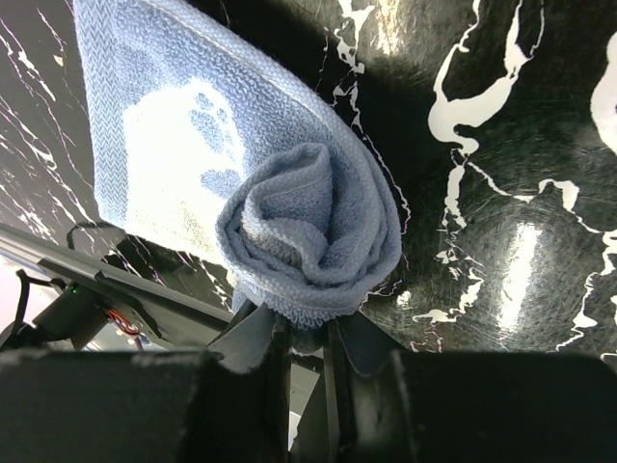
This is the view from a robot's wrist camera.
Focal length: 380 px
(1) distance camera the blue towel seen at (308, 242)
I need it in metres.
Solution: 0.106
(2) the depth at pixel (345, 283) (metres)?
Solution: 0.106
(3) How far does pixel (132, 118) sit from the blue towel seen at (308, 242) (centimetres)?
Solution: 10.1
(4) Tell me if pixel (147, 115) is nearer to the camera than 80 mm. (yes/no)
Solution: No.
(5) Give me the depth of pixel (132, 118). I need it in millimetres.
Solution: 154
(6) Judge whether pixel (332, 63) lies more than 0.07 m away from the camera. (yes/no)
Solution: Yes.
